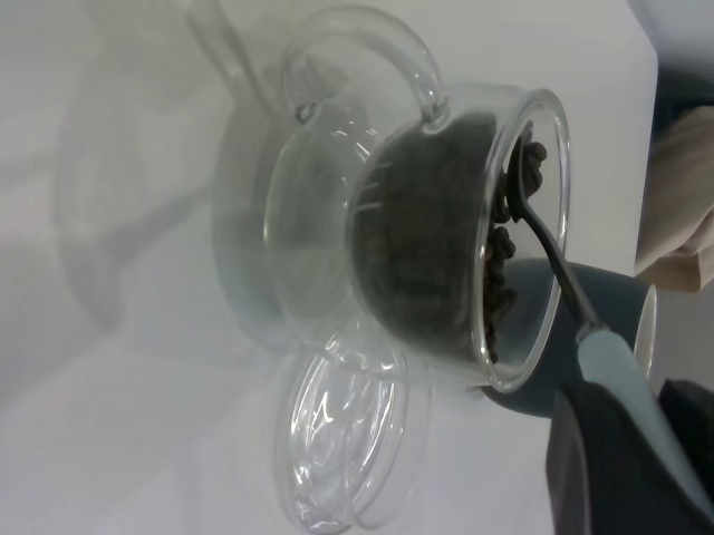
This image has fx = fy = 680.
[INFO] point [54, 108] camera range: 15.7 cm.
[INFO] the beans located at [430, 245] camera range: 19.5 cm.
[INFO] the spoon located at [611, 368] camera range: 12.6 cm.
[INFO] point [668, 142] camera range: 92.2 cm.
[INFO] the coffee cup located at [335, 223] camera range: 26.3 cm.
